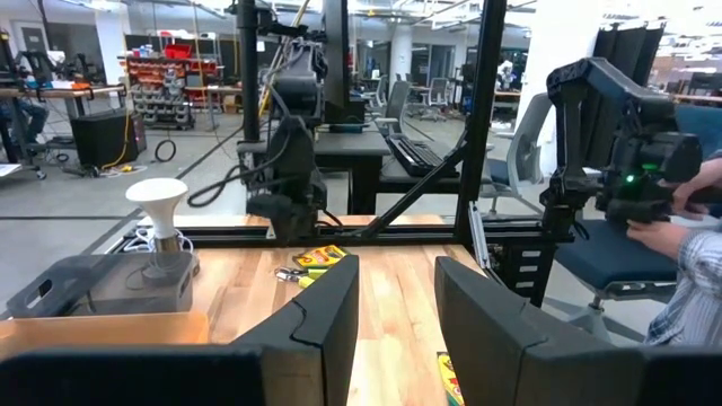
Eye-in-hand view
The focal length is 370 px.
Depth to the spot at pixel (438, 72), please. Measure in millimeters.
4879 millimeters
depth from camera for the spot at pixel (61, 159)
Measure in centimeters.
427.1 centimeters
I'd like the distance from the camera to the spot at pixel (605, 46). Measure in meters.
3.617 meters
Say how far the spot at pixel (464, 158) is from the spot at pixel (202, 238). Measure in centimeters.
57.7 centimeters
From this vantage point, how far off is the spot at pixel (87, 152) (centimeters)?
394.6 centimeters
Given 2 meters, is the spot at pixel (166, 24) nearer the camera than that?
no
